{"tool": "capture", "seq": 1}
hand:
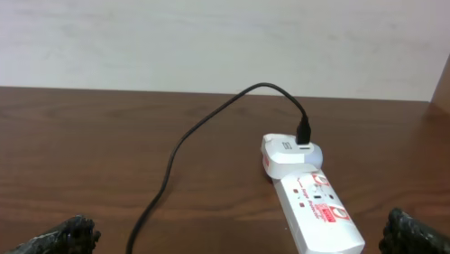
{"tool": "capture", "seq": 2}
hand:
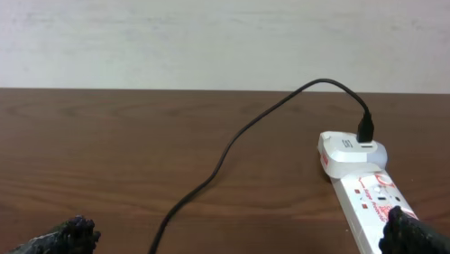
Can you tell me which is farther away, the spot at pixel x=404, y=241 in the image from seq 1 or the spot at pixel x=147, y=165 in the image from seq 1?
The spot at pixel x=147, y=165 in the image from seq 1 is further away.

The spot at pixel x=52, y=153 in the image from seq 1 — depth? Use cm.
40.7 cm from the camera.

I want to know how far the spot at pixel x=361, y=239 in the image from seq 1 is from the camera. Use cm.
Approximately 27.6 cm.

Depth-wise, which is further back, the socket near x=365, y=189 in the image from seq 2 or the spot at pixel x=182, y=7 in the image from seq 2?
Farther: the spot at pixel x=182, y=7 in the image from seq 2

